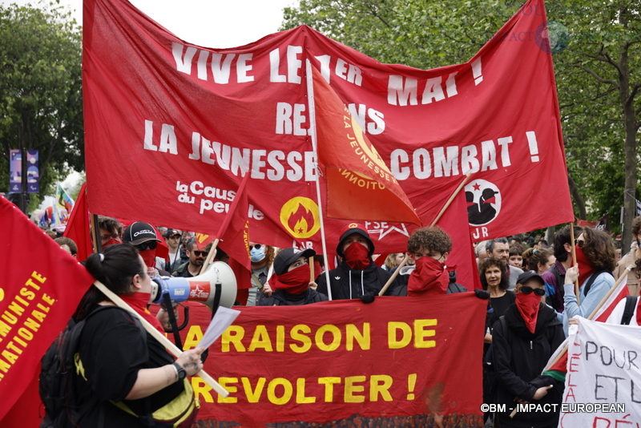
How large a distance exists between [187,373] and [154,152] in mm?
2722

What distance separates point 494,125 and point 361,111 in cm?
110

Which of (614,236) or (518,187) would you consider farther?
(614,236)

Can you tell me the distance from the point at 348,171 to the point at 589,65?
50.3 feet

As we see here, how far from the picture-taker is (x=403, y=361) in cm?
476

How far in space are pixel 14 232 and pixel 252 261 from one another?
4.27m

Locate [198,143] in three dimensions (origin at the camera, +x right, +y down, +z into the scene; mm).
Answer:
(-939, -539, 5508)

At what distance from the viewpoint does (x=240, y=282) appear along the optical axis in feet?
17.8

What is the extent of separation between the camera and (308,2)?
30797 millimetres

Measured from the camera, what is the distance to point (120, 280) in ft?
10.0

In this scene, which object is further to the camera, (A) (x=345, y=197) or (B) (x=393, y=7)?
(B) (x=393, y=7)

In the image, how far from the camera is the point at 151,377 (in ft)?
9.37

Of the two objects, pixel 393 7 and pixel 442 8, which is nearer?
pixel 442 8

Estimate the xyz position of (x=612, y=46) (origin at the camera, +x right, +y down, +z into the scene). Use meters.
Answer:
(7.10, -4.06, 17.41)

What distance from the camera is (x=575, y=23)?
16234 mm

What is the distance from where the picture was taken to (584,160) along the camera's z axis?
33250 mm

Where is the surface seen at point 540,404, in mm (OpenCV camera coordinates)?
(1478, 1278, 4812)

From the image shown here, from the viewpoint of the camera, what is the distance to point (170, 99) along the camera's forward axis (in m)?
5.48

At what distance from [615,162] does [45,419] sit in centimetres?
2777

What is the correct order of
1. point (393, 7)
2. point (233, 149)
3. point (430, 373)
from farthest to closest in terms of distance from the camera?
point (393, 7) → point (233, 149) → point (430, 373)

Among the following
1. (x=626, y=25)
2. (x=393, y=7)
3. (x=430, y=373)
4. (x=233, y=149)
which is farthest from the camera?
(x=393, y=7)

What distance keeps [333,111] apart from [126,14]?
5.56ft

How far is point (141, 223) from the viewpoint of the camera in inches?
239
